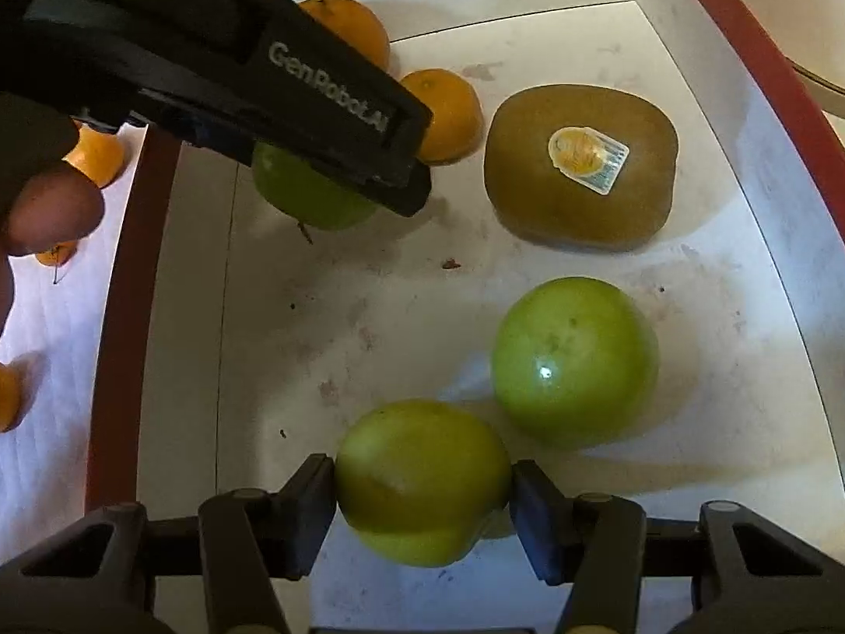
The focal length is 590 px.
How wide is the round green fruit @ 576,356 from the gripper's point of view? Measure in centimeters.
approximately 4.4 cm
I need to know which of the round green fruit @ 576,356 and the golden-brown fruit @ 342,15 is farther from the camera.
the golden-brown fruit
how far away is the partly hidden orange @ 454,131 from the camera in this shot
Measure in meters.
approximately 0.214 m
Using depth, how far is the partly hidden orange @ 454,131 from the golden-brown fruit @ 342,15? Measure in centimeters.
approximately 7.2 cm
